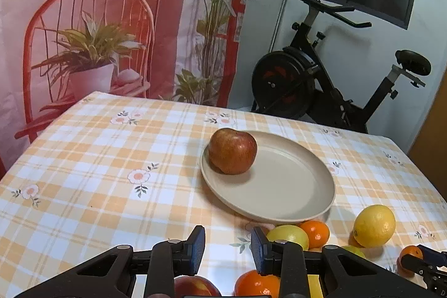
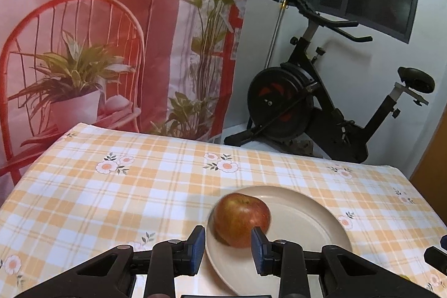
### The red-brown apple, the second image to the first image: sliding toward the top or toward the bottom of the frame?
toward the top

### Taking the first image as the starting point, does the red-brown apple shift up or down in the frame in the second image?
down

